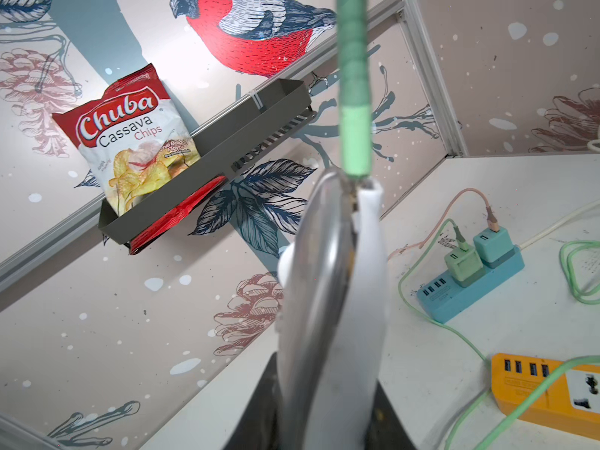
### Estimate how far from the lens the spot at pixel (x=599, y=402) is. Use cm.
Somewhere near 20.5 cm.

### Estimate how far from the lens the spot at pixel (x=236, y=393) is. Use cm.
Somewhere near 52.4 cm.

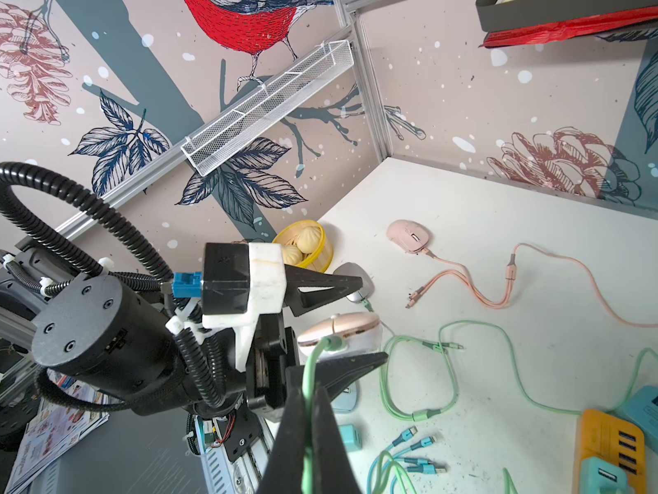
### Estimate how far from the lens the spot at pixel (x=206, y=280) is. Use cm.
Somewhere near 14.1 cm.

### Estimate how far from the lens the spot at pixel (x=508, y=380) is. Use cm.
Somewhere near 43.2 cm.

